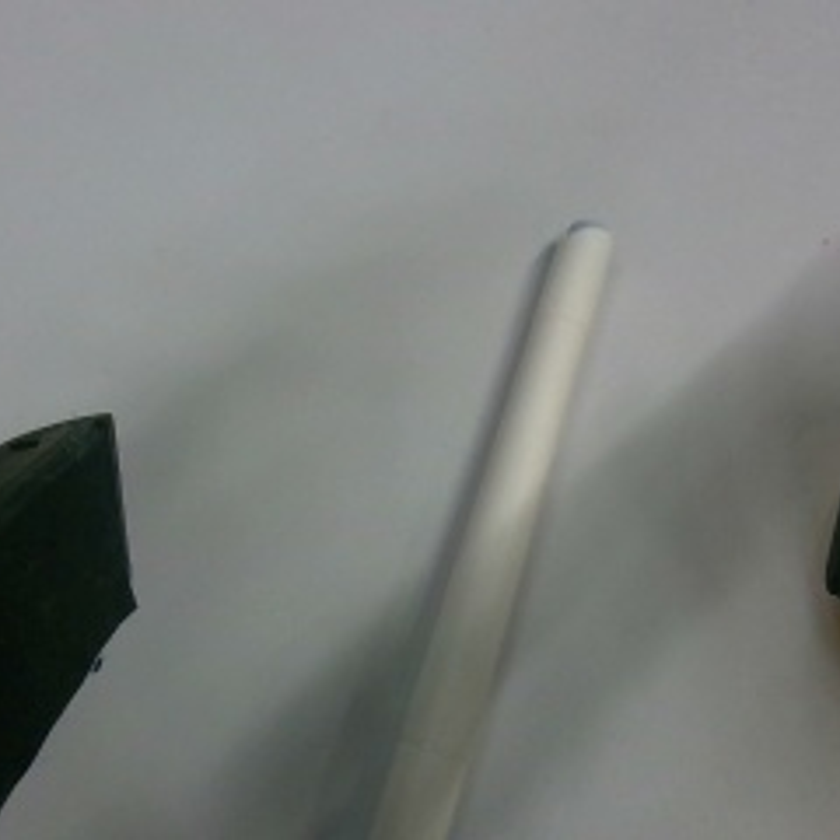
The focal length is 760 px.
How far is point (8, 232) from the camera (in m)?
0.18
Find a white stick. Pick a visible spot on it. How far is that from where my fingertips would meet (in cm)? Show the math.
Where the fingertips would meet: pixel (470, 471), depth ~ 11.4 cm
White stick: pixel (435, 750), depth ~ 13.5 cm
Forward = object depth - fingertip depth = 13.5 - 11.4 = 2.1 cm
Right of the fingertips ~ -0.4 cm
Down from the fingertips ~ 5.1 cm
Distance = sqrt(forward**2 + right**2 + down**2) = sqrt(2.1**2 + (-0.4)**2 + 5.1**2) = 5.5 cm
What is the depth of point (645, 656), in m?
0.15
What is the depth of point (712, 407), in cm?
17.1
